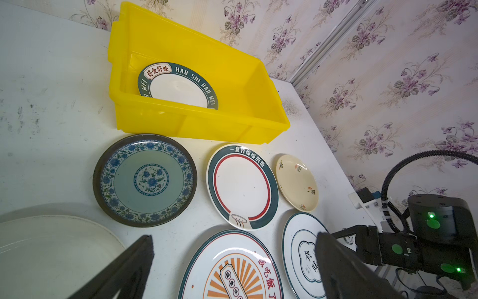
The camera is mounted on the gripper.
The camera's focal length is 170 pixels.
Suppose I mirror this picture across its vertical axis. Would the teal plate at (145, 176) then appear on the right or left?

right

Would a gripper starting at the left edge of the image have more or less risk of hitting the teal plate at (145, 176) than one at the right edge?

more

